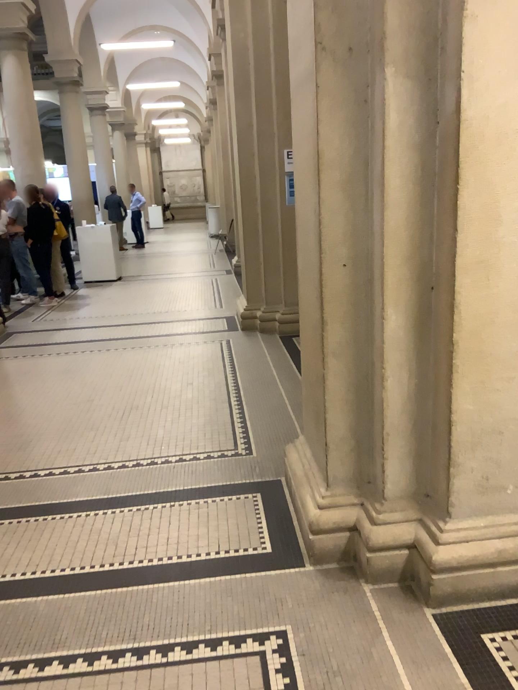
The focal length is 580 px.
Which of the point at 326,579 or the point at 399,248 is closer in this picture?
the point at 399,248

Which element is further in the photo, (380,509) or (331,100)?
(380,509)

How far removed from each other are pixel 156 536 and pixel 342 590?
0.87 meters

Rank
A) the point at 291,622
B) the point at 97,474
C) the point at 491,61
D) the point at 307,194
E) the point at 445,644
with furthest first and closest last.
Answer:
the point at 97,474, the point at 307,194, the point at 291,622, the point at 445,644, the point at 491,61

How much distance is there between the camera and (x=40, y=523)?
2.73 metres

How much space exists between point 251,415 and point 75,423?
1.20 m

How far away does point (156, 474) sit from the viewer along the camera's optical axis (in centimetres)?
315

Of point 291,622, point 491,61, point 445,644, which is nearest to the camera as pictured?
point 491,61

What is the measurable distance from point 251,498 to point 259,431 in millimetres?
796

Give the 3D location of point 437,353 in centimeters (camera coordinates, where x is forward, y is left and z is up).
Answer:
(200, -61, -4)

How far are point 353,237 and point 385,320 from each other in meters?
0.33

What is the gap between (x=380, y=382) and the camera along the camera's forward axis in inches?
85.1

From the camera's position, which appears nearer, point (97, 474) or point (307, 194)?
point (307, 194)

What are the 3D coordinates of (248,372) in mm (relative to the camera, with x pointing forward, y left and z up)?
(4770, 98, -240)

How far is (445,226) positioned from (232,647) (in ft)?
5.05

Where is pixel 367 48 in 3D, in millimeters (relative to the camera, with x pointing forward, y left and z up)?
(1924, -356, 983)

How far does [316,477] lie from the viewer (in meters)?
2.46

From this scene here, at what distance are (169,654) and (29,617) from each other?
589 mm

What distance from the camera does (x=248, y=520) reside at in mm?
2633

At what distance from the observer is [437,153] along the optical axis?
185 cm

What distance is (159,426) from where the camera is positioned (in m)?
3.80

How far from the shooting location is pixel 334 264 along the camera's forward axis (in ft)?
6.90

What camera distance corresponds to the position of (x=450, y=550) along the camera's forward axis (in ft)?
6.68
